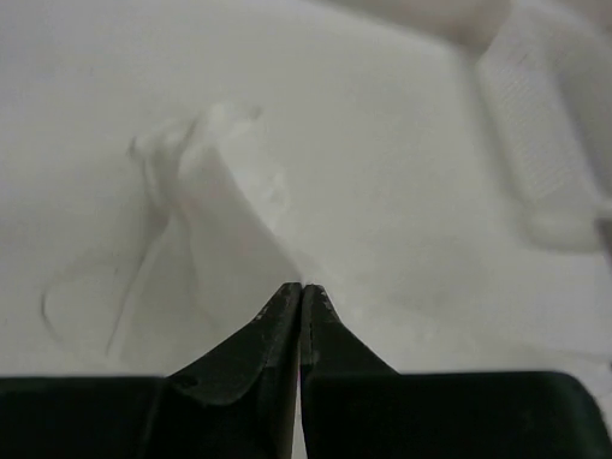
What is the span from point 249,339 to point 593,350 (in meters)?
0.62

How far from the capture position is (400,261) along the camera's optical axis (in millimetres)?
476

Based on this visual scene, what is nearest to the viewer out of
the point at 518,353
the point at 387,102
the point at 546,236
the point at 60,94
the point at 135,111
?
the point at 60,94

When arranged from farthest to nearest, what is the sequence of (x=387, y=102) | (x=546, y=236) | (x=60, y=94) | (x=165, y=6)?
1. (x=546, y=236)
2. (x=387, y=102)
3. (x=165, y=6)
4. (x=60, y=94)

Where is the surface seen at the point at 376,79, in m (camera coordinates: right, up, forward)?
(0.085, 0.178, 0.561)

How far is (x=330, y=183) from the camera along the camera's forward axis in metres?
0.47

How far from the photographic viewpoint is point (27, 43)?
37.9cm

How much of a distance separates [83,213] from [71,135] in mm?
66

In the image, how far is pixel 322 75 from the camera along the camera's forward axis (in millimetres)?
520

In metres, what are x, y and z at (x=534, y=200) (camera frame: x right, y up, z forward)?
(0.308, 0.040, 0.624)

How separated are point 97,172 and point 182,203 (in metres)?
0.07

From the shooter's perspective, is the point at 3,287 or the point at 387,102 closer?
the point at 3,287

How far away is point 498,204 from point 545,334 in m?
0.17

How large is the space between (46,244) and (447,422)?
357 millimetres

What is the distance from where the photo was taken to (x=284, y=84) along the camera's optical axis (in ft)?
1.60

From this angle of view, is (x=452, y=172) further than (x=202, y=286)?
Yes

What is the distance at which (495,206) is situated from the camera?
58.1 cm

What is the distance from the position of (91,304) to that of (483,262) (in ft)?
1.34

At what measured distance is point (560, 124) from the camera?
1.973 feet

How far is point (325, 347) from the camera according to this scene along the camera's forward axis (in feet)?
0.30

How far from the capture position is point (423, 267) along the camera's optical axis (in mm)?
489

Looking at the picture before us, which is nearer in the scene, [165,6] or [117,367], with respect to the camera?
[117,367]

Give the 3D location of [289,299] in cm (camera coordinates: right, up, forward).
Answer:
(-0.4, -1.9, 12.5)
